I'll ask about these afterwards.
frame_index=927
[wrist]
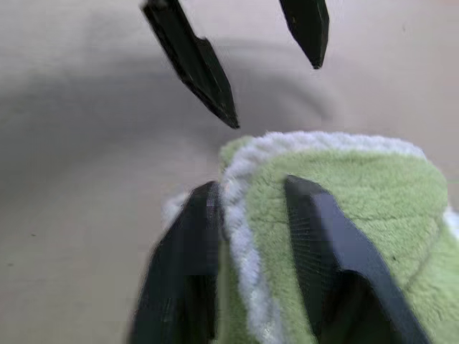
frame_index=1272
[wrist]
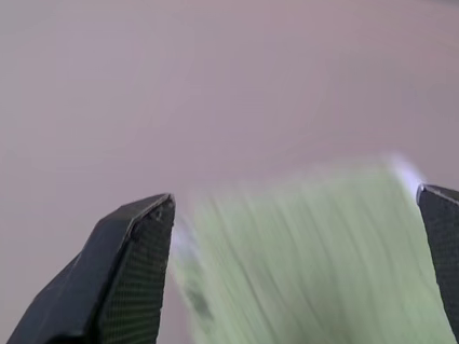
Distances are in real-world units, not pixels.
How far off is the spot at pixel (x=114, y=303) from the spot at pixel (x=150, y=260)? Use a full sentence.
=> A straight line from the spot at pixel (x=150, y=260) to the spot at pixel (x=114, y=303) would be 1.8 cm long.
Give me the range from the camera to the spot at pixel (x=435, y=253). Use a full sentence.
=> In this image, the depth of the spot at pixel (x=435, y=253) is roughly 9.1 cm.
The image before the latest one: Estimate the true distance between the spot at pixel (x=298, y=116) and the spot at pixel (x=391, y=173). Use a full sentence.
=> The vector from the spot at pixel (x=298, y=116) to the spot at pixel (x=391, y=173) has a length of 10.1 cm.
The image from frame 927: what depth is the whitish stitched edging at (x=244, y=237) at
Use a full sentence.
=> The whitish stitched edging at (x=244, y=237) appears at a camera distance of 8.8 cm.
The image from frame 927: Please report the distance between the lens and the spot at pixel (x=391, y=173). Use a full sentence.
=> The spot at pixel (x=391, y=173) appears at a camera distance of 11.5 cm.
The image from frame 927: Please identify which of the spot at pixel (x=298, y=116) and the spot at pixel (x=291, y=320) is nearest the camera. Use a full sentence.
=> Out of the spot at pixel (x=298, y=116) and the spot at pixel (x=291, y=320), closest to the camera is the spot at pixel (x=291, y=320).
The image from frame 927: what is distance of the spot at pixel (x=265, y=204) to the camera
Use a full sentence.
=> Seen from the camera, the spot at pixel (x=265, y=204) lies at a depth of 9.6 cm.
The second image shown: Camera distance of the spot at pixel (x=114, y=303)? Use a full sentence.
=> From the lens, the spot at pixel (x=114, y=303) is about 6.4 cm away.
